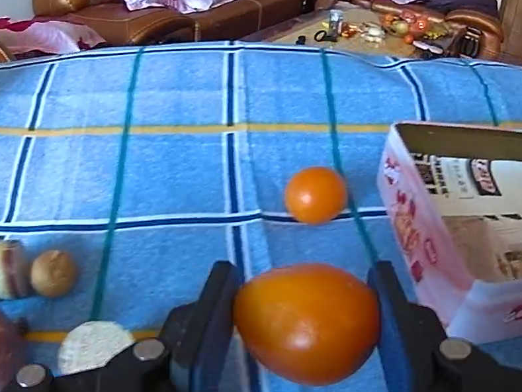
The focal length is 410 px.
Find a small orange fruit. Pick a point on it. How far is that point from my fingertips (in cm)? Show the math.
Where the fingertips would meet: pixel (301, 275), depth: about 13.1 cm
Small orange fruit: pixel (315, 193), depth: about 24.2 cm
Ahead = object depth - fingertip depth = 24.2 - 13.1 = 11.1 cm
Right of the fingertips: about 0.8 cm
Down from the fingertips: about -2.1 cm
Distance = sqrt(ahead^2 + right^2 + down^2) = sqrt(11.1^2 + 0.8^2 + (-2.1)^2) = 11.3 cm
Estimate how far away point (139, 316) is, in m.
0.18
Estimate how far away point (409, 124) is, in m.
0.28
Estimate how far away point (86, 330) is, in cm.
14.1
